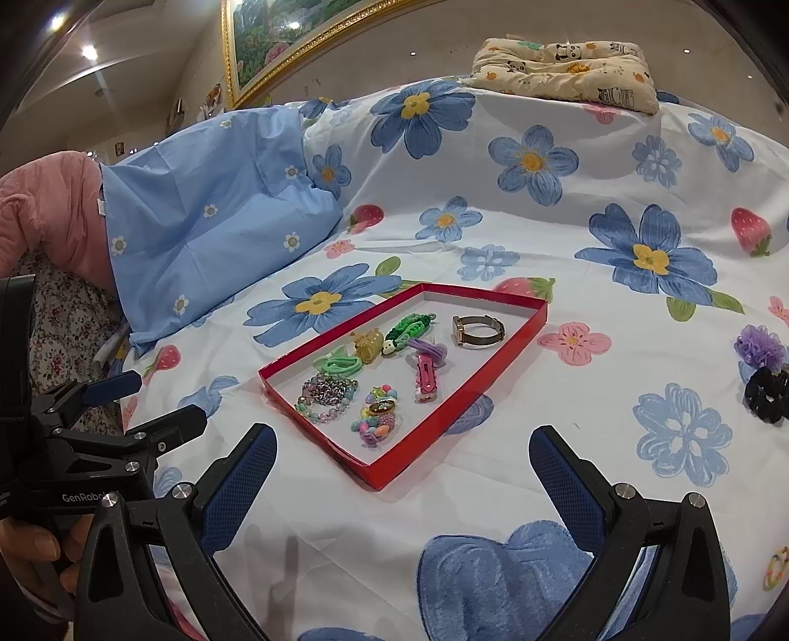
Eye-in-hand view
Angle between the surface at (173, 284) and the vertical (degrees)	47
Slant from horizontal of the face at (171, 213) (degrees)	78
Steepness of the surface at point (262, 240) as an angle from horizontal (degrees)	60
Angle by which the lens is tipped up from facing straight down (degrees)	64
